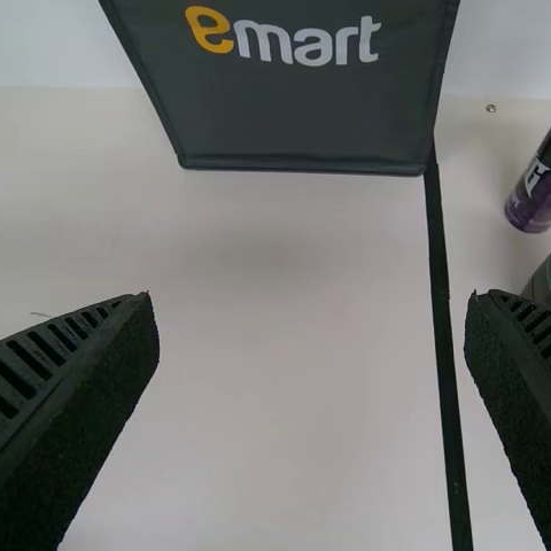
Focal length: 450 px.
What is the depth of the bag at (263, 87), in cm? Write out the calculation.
Actual size ≈ 27.9 cm
Edge pixels: (145, 87), (440, 87)
Size in the image = 440 - 145 = 295 px
Distance from the camera = focal length * actual size / size in the image = 450 * 27.9 / 295 = 42.6 cm
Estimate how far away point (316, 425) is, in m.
0.414
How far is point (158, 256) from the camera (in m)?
0.485
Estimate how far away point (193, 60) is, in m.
0.382
